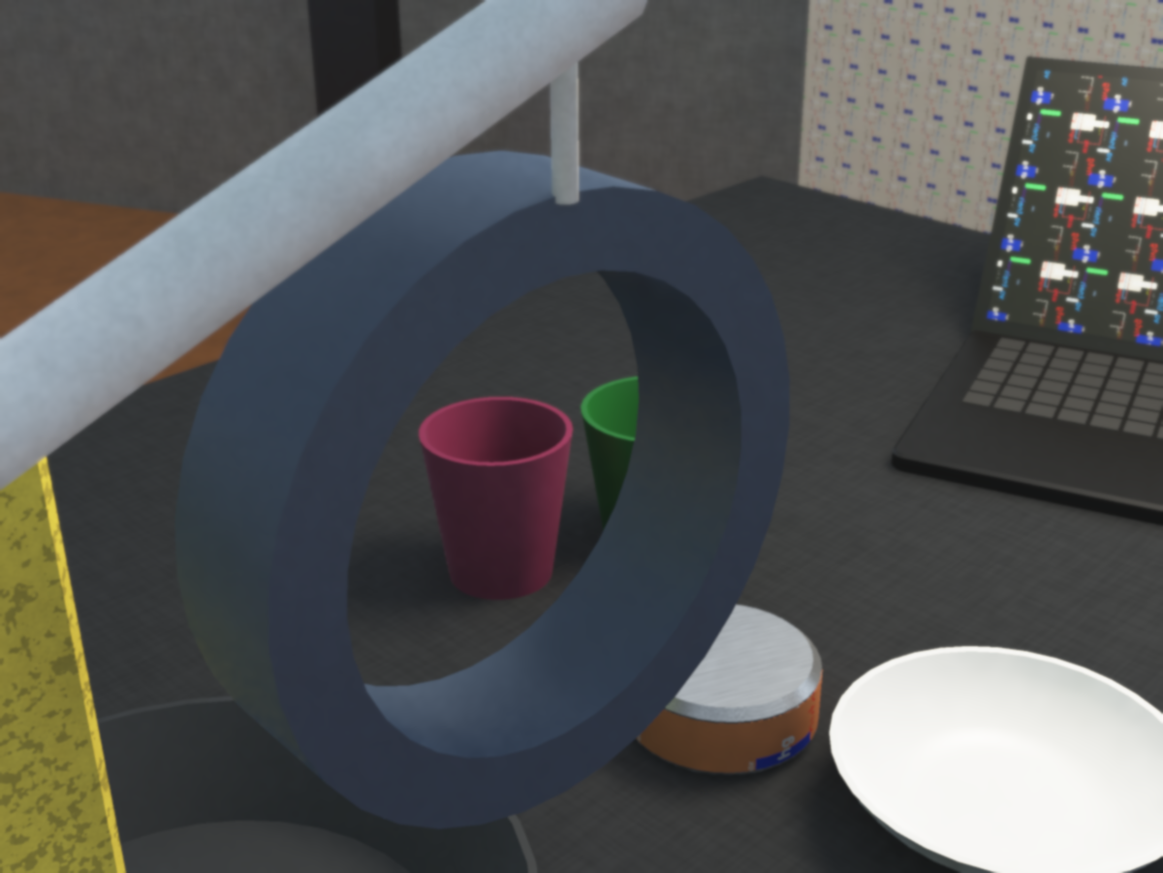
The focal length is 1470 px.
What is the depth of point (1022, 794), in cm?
59.8
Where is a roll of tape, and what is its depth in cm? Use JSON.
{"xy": [337, 413], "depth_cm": 18.1}
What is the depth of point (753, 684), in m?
0.614
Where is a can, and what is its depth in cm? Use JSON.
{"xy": [742, 700], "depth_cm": 60.4}
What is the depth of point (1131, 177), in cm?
97.2
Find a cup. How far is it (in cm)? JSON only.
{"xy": [501, 498], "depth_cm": 70.1}
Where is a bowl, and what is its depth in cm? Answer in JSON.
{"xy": [1005, 761], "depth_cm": 61.6}
